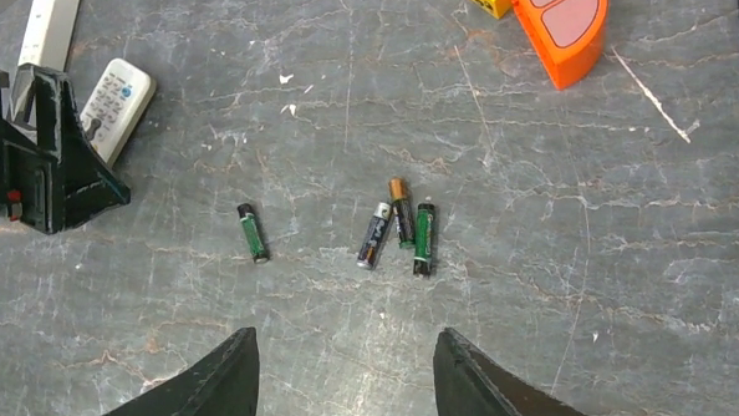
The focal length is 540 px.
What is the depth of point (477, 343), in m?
0.300
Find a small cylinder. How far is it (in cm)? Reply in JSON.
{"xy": [250, 224], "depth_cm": 36.3}
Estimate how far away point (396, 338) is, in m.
0.319
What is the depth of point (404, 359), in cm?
31.5
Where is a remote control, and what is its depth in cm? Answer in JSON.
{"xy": [118, 101], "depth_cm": 41.3}
